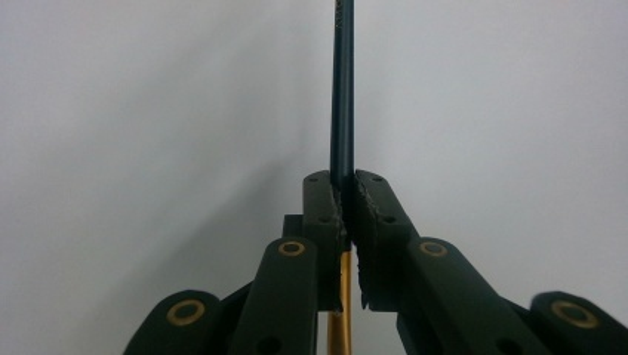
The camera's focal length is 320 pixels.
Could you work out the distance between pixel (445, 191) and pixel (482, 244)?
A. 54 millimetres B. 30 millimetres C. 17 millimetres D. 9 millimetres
B.
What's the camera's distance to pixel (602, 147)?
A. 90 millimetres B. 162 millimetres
B.
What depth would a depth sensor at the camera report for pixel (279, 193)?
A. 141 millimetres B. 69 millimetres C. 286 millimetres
A.
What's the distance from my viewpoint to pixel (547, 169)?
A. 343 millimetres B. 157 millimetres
B.
